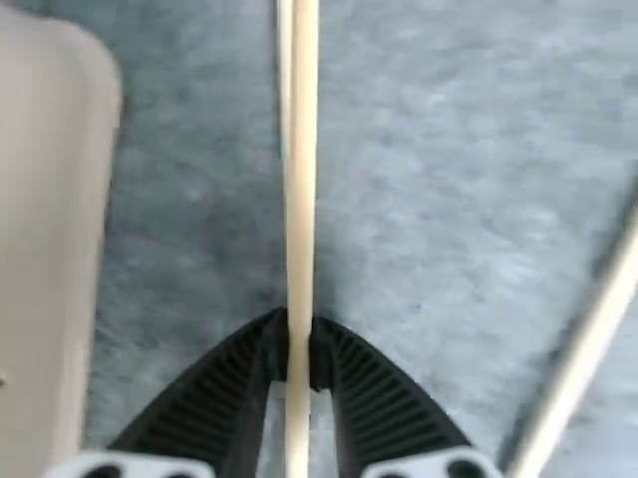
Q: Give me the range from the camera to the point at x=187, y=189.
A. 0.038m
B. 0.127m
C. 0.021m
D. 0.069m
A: B.
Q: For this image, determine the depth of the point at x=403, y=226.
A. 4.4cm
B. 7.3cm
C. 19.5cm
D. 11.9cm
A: D.
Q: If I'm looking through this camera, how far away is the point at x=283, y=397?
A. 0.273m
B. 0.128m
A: B.
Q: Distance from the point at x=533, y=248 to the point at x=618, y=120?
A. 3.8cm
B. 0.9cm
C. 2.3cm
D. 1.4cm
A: A.
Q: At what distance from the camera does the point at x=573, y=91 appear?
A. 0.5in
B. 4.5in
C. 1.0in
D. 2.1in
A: B.
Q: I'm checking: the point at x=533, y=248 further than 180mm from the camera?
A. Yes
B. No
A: B.
